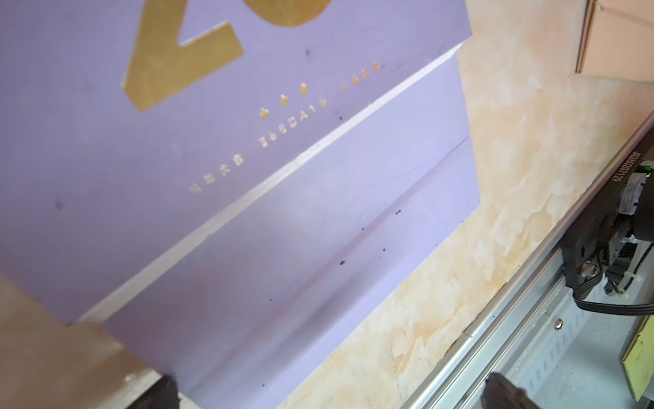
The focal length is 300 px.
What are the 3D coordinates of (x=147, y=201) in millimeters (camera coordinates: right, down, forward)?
(-43, 0, 71)

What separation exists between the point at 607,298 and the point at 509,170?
0.253 metres

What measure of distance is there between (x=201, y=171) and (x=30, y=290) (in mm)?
42

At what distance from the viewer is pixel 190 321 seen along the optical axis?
88 millimetres

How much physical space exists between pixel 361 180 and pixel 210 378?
82mm

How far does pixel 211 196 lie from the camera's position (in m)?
0.079

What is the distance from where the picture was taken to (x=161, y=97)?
0.229ft

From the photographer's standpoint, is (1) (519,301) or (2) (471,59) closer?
(2) (471,59)

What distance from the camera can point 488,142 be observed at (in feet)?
0.567

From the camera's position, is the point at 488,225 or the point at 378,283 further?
the point at 488,225

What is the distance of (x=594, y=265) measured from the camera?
0.247 m

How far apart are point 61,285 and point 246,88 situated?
0.060 m

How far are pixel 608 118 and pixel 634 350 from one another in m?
0.323

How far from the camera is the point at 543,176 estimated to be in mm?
208

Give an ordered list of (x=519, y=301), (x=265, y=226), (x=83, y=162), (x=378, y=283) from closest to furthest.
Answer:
(x=83, y=162) < (x=265, y=226) < (x=378, y=283) < (x=519, y=301)

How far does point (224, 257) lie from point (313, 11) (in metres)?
0.070

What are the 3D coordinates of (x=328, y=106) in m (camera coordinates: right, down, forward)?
(0.000, -0.028, 0.093)

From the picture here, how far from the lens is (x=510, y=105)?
176 mm

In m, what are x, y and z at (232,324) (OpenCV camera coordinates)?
(-0.031, 0.037, 0.096)

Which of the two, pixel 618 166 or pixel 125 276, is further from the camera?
pixel 618 166

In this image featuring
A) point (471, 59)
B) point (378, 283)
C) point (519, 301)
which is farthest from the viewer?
point (519, 301)

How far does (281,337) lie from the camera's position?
109 millimetres

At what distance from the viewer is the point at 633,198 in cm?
25.4
